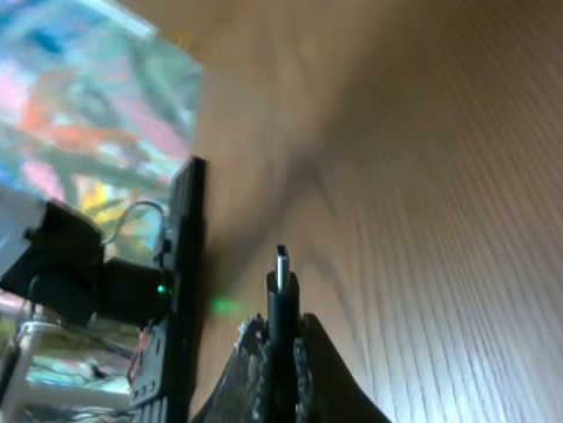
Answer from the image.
Query: What is the depth value of the spot at pixel (79,129)?
Result: 92.8 cm
Query: Is the camera closer to the spot at pixel (519,232) than to the spot at pixel (74,42)? Return a boolean.
Result: true
Query: What's the depth of the spot at pixel (290,309) in this frame?
Result: 8.0 cm
Query: So how far away from us is the spot at pixel (462,186) in this picture?
Result: 19.8 cm
Query: closer one? the spot at pixel (442,323) / the spot at pixel (556,342)
Result: the spot at pixel (556,342)
Query: I need the actual distance from the spot at pixel (519,232) to the spot at pixel (79,129), not the on-screen one.
Result: 99.5 cm
